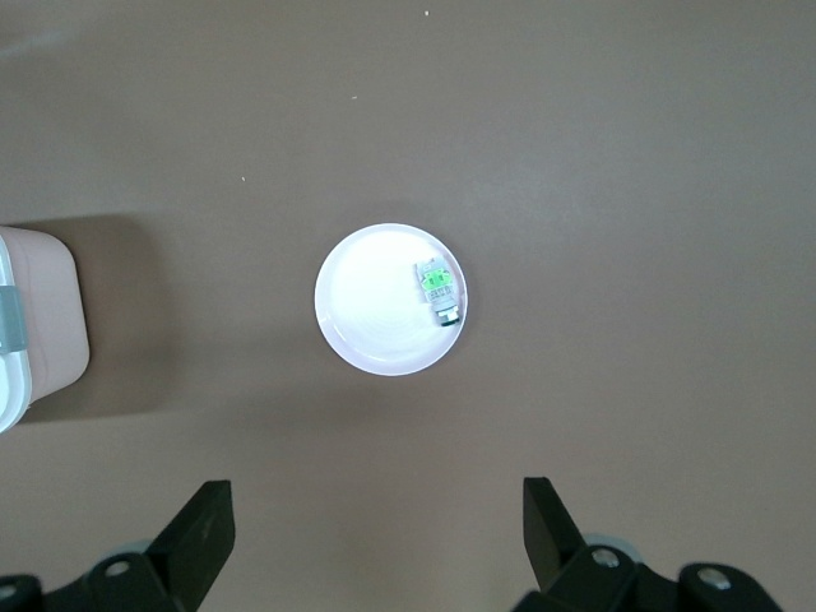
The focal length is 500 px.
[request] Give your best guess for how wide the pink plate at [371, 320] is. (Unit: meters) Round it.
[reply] 0.19 m
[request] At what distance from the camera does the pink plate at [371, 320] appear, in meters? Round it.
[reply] 0.61 m
